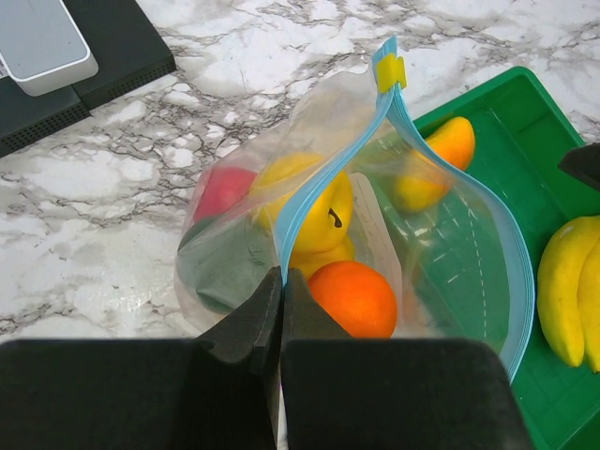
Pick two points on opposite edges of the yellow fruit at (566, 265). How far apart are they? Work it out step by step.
Actual size ≈ 14.0 cm
Endpoints: (555, 351), (573, 219)
Size in the image = √((573 - 555)² + (351 - 219)²) = 133 px
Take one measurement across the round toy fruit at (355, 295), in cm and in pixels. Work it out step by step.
Actual size ≈ 6.6 cm
Endpoints: (325, 265), (392, 331)
Size in the image = √((392 - 325)² + (331 - 265)²) = 94 px
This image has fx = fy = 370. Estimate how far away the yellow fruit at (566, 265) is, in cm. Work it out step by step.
Depth = focal length × actual size / size in the image = 370 × 14.0 / 133 = 38.9 cm
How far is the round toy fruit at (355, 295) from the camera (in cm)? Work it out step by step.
Depth = focal length × actual size / size in the image = 370 × 6.6 / 94 = 26.0 cm
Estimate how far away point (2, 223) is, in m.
0.330
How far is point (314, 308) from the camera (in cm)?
9.8
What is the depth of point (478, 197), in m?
0.178
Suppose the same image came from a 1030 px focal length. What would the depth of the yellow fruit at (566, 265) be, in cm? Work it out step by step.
Depth = focal length × actual size / size in the image = 1030 × 14.0 / 133 = 108.4 cm
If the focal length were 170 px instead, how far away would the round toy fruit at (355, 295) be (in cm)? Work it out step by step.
Depth = focal length × actual size / size in the image = 170 × 6.6 / 94 = 11.9 cm
